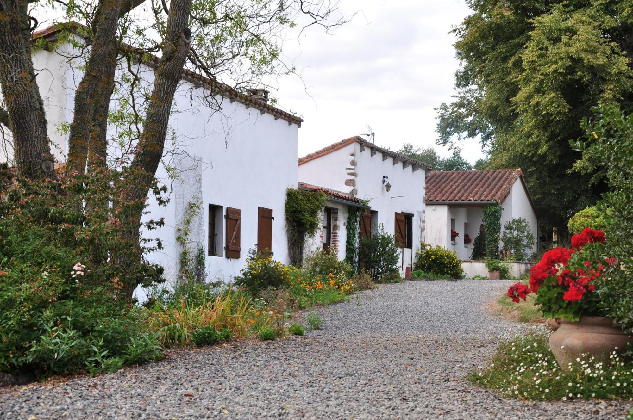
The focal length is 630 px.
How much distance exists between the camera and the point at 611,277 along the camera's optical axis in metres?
4.71

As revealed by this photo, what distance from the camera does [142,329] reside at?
21.1 feet

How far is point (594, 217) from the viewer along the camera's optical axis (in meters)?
16.9

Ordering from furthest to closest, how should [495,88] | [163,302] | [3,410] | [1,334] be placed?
[495,88], [163,302], [1,334], [3,410]

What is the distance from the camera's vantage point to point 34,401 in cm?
432

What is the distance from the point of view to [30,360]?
4934 millimetres

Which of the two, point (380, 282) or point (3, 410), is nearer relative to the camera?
point (3, 410)

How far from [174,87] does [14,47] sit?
5.92 feet

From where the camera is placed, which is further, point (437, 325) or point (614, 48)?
point (614, 48)

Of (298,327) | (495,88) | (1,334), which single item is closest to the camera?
(1,334)

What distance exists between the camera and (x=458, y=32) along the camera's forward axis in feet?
72.6

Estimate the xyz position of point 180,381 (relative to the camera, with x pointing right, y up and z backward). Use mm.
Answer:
(-1131, -1426, -5203)

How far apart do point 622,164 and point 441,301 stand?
27.3ft

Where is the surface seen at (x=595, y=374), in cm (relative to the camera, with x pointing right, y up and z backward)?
(205, -121, -459)

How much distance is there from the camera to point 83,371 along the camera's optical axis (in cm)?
529

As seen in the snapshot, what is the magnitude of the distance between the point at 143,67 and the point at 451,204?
14.4m

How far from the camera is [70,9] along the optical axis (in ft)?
24.9

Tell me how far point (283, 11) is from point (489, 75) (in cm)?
1536

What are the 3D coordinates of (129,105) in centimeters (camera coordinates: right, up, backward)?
(-303, 169, -1011)

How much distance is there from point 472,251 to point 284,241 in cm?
1144

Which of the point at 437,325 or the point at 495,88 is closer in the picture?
the point at 437,325

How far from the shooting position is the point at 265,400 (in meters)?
4.70

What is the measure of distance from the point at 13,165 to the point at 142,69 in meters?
3.90
